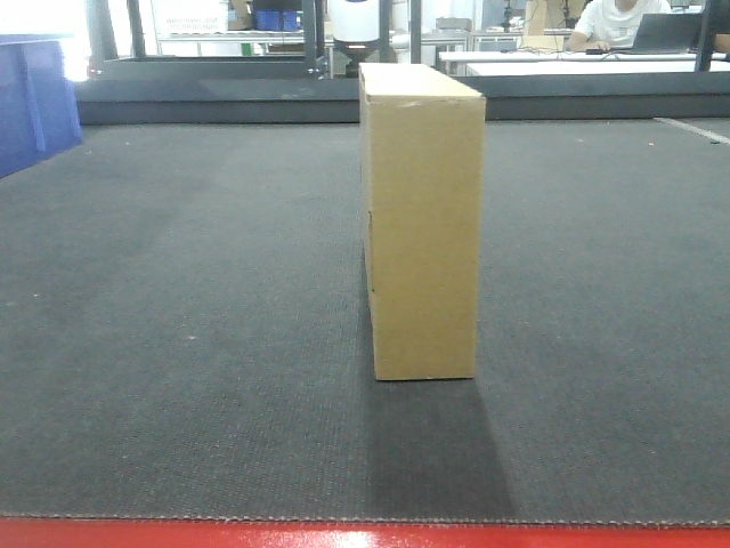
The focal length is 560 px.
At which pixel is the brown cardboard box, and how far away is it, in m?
(423, 123), 0.256 m
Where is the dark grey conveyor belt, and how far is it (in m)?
(186, 324), 0.389 m
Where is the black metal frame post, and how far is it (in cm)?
(314, 64), 177.4 cm
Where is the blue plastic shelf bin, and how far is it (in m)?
(40, 112), 0.799 m
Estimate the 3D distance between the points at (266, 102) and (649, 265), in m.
0.78
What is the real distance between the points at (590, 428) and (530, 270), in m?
0.20
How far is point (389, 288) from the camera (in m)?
0.29
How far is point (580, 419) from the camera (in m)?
0.28
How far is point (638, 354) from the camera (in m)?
0.34
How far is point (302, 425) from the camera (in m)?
0.28
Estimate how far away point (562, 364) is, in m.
0.33
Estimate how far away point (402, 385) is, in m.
0.31
